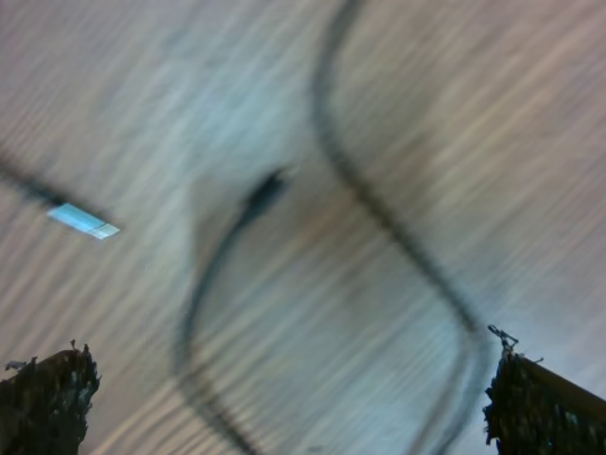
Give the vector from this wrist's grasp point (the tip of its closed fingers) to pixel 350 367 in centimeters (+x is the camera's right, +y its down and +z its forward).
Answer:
(2.7, 4.0, 12.4)

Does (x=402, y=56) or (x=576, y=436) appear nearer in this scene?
(x=576, y=436)

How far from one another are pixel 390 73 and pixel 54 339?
0.220m

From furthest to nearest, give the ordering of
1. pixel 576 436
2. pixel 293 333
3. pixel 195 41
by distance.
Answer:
pixel 293 333 > pixel 195 41 > pixel 576 436

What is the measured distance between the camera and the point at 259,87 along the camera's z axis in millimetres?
196

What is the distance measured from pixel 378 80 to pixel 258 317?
5.24 inches

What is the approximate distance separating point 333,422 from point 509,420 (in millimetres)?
151

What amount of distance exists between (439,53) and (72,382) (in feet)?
0.641

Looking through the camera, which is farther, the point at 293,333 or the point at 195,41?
the point at 293,333

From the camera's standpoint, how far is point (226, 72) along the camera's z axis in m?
0.195

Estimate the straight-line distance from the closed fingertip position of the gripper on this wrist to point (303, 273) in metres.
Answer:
0.116

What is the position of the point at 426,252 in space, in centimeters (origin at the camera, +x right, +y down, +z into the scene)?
(6.3, 1.3, 21.0)

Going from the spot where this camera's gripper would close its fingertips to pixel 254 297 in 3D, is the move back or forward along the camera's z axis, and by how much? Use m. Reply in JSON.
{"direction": "forward", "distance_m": 0.118}

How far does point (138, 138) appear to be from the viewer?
199mm

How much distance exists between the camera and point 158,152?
200 mm

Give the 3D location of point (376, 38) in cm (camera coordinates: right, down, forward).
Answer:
(3.5, -8.9, 19.3)

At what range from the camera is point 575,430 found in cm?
7.1

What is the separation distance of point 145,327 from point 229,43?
0.150 metres

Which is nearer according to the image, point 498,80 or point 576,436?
point 576,436

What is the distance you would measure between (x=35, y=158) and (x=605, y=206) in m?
0.286

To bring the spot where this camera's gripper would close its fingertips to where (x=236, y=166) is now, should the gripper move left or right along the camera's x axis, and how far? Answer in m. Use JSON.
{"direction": "left", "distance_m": 0.031}

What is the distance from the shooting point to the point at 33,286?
211mm

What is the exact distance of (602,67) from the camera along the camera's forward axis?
19.6 cm

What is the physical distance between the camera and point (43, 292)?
0.693 feet

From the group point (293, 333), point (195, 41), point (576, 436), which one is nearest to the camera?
point (576, 436)

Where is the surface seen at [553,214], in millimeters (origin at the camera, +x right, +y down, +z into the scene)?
(126, -7, 207)

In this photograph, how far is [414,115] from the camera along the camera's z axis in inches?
7.82
